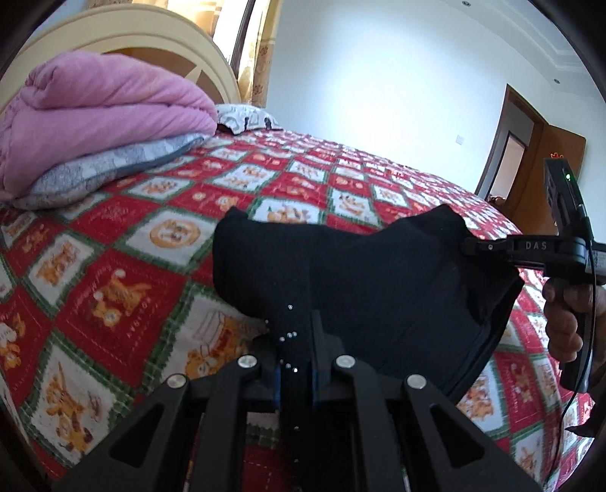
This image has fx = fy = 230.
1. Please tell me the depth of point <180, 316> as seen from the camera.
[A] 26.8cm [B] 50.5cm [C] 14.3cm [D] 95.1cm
C
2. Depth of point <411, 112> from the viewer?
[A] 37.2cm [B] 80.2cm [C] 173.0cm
C
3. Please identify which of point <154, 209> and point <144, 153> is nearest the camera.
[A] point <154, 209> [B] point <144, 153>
A
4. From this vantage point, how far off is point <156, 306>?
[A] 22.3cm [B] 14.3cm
B
